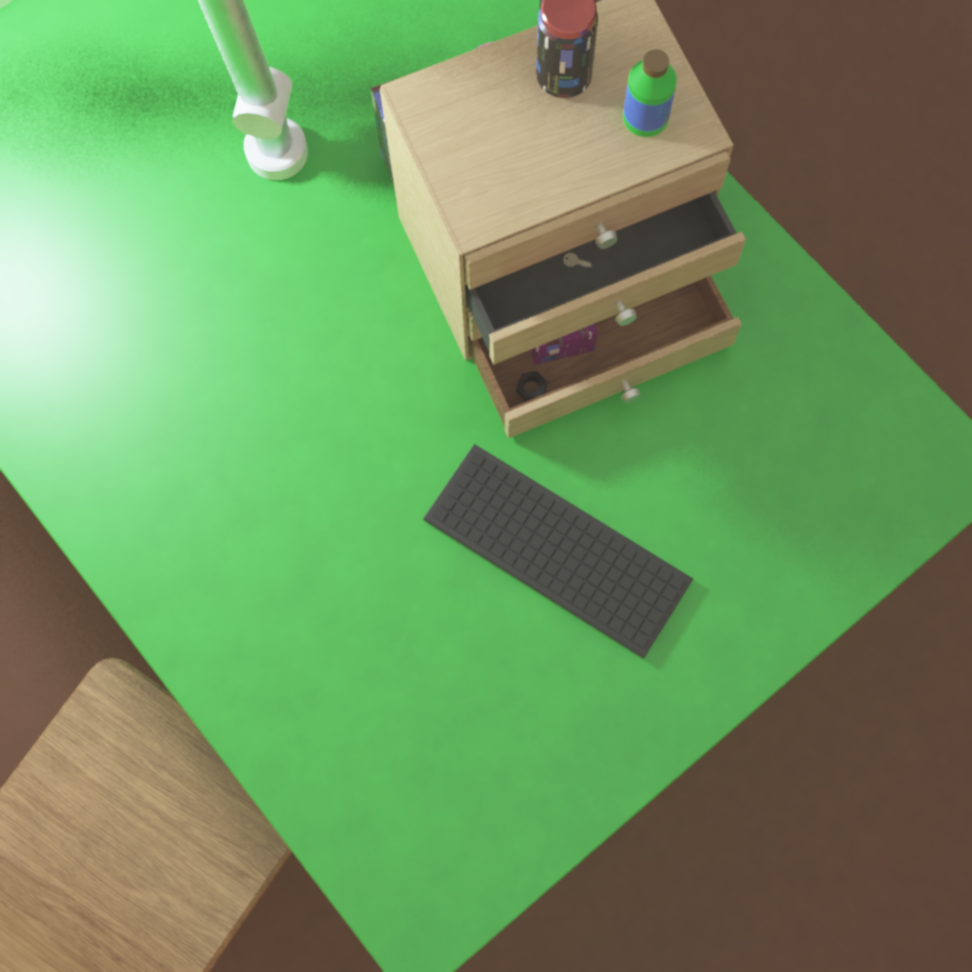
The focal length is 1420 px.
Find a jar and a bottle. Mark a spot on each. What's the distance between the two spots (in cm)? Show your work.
Jar: at (566, 46), depth ≈ 165.8 cm
Bottle: at (649, 94), depth ≈ 166.9 cm
Gap across the image ≈ 11.3 cm
Depth gap = 166.9 - 165.8 = 1.1 cm
Straight-line distance = √(gap across the image² + depth gap²) = √(11.3² + 1.1²) = 11.4 cm
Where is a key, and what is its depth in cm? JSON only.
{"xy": [574, 260], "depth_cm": 188.7}
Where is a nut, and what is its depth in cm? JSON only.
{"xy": [531, 378], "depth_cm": 201.3}
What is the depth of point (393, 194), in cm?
211.9
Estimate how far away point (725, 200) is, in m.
2.11
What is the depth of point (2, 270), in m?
2.09
